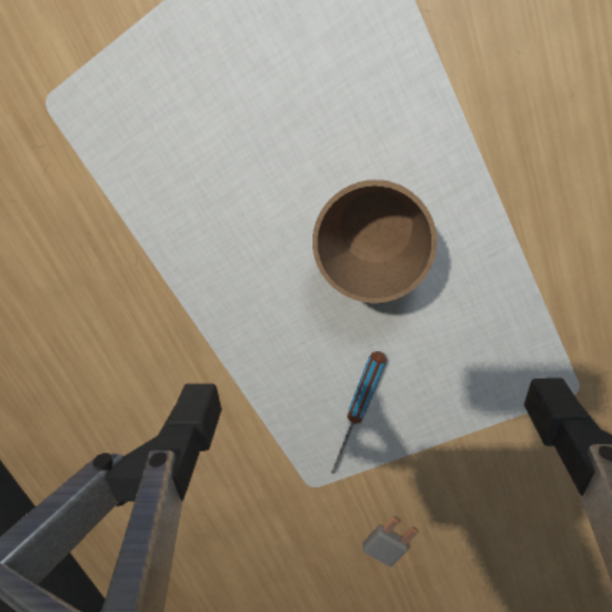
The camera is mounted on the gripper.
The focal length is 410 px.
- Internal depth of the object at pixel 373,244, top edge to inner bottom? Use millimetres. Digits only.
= 58
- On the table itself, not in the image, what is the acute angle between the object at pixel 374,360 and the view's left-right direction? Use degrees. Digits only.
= 74
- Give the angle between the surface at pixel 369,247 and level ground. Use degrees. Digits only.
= 0
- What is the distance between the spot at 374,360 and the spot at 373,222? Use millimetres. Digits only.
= 111
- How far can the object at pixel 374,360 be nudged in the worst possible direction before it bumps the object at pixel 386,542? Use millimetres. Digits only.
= 77
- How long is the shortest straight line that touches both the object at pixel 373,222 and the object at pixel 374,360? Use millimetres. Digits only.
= 70
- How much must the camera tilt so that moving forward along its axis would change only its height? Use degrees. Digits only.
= 24
